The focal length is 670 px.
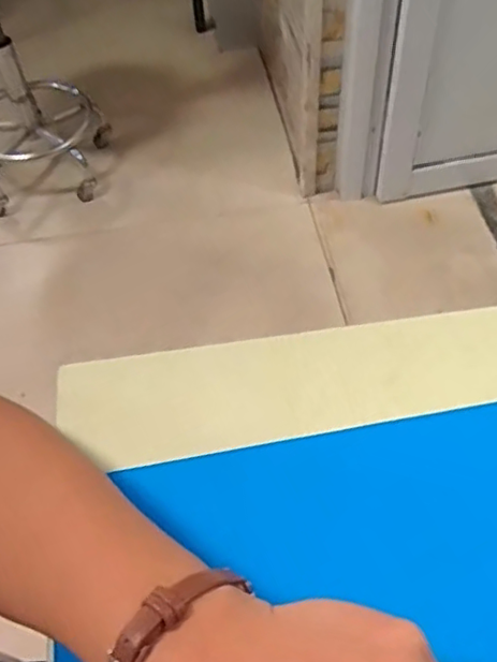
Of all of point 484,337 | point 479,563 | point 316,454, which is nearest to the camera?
point 479,563

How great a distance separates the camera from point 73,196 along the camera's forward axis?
5.445 ft

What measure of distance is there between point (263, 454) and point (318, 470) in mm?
33

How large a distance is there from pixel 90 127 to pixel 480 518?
1474 mm

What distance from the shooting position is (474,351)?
413mm

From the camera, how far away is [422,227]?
1562 mm

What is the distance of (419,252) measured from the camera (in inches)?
60.95

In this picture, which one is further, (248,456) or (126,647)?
(248,456)

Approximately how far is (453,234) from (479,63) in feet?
1.202

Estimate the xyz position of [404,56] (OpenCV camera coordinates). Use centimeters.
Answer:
(31.3, -54.7, 134.5)

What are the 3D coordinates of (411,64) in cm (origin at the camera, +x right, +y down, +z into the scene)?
(33.2, -53.6, 136.1)

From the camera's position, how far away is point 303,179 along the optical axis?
5.247ft

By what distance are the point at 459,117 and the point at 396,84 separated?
0.569 ft

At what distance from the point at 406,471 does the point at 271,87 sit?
1.687m

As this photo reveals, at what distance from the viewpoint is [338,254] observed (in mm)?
1563

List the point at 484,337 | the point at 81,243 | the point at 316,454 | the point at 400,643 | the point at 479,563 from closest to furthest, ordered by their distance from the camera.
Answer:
the point at 400,643, the point at 479,563, the point at 316,454, the point at 484,337, the point at 81,243

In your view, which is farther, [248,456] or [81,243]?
[81,243]

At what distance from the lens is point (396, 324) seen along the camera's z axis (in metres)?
0.429

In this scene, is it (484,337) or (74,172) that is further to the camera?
(74,172)

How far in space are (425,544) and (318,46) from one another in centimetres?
123.3

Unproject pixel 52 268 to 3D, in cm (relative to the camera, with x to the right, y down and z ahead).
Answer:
(-44.3, -13.9, 154.7)

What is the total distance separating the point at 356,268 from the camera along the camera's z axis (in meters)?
1.558

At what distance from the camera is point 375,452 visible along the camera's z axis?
1.246ft
